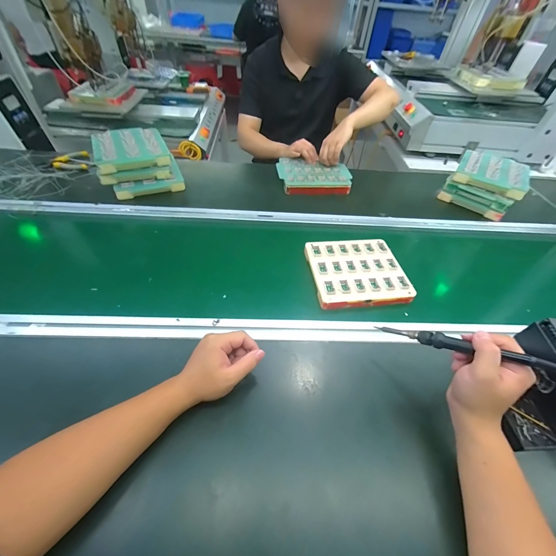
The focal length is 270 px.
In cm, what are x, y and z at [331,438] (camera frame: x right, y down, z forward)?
(9.0, 27.0, 44.7)

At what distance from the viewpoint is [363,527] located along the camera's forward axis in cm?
38.4

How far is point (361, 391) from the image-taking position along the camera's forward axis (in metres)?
0.459

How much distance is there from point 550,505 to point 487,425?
188 mm

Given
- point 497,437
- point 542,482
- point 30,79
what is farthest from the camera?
point 30,79

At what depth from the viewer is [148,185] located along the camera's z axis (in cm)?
72.9

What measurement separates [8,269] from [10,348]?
0.701m

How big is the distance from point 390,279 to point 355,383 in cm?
22.8

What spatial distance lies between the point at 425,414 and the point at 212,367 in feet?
1.102

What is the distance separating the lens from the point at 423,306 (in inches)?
66.01

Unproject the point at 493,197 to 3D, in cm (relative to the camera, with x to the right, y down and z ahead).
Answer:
(59.5, -22.2, 73.4)

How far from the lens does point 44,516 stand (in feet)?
0.827

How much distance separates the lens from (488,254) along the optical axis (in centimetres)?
134.3

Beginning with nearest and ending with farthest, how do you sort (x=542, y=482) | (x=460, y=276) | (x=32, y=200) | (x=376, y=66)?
(x=542, y=482) < (x=32, y=200) < (x=376, y=66) < (x=460, y=276)

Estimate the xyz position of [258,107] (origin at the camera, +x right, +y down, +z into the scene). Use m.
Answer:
(-0.076, -0.660, 1.029)

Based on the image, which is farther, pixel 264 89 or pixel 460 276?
pixel 460 276

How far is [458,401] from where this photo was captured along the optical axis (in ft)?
1.094

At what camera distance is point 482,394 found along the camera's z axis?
31.2cm

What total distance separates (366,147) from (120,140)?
105.7 centimetres

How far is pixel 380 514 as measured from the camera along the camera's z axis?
1.259 ft

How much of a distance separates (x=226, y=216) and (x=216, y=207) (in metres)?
0.052

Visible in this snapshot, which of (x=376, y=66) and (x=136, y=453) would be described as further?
(x=376, y=66)
